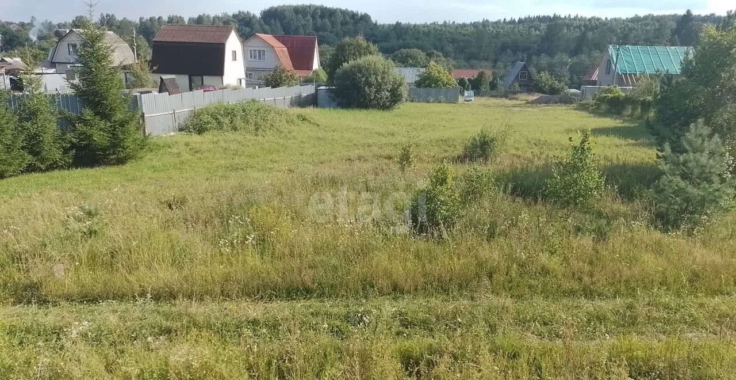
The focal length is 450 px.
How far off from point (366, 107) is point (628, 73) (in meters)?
32.6

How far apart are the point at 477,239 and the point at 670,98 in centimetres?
766

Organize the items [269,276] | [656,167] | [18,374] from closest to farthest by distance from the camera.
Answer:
[18,374] < [269,276] < [656,167]

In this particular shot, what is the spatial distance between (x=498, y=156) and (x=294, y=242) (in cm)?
895

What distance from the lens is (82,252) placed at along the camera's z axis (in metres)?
5.22

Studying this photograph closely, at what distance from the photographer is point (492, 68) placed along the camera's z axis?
76.5 metres

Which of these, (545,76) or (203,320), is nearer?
(203,320)

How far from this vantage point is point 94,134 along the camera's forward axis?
12.1m

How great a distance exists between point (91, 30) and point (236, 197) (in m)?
8.12

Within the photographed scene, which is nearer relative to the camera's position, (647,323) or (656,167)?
(647,323)

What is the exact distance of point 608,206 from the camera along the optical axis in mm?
7258

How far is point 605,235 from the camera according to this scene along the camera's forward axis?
19.3 ft

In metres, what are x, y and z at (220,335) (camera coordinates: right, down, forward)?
(-1.24, 1.22, 3.81)

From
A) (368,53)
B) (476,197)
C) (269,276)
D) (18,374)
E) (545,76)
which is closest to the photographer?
(18,374)

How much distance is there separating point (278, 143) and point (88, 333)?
12.7 meters

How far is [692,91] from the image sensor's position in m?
9.63

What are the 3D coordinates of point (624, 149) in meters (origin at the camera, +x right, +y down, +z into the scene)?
(8.16, -1.29, 14.45)

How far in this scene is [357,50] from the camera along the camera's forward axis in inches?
1474

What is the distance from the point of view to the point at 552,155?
13.2m

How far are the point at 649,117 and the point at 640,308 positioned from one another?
1376cm

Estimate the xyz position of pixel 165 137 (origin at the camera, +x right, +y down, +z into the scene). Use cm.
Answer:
(-696, -179, 1561)

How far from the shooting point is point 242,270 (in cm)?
486

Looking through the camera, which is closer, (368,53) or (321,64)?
(368,53)
